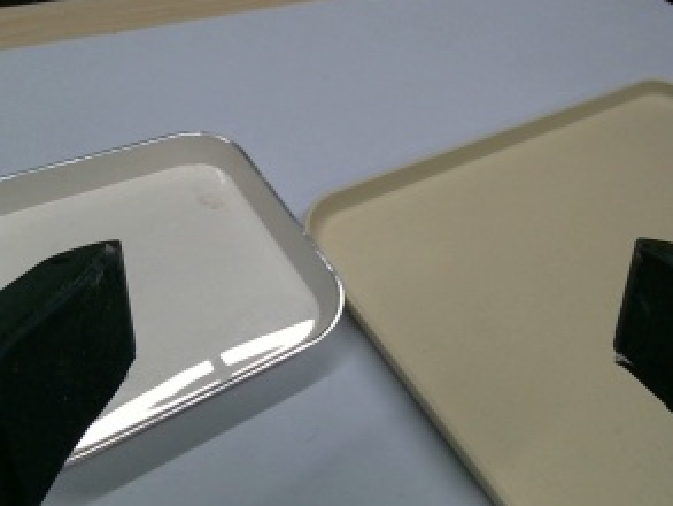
Estimate the camera's range to pixel (625,346). (Unit: cm) Digits only.
8.7
What distance is there between pixel (451,132) and pixel (334,500) (cm)? Digits only.
25.2
From this vantage point, how far off is pixel (393,284) (cm)? Digits only.
25.2
Is the dish at (141,267) more distant from the camera than 10 centimeters?
yes
How far is pixel (311,136) located from the dish at (141,267) (cm)? Digits only.
13.8
What's the distance between pixel (501,28) and pixel (70,297) (cm)? Digits only.
48.7
Could you estimate how far pixel (311,136) is from the camera (cm)? Digits only.
32.1
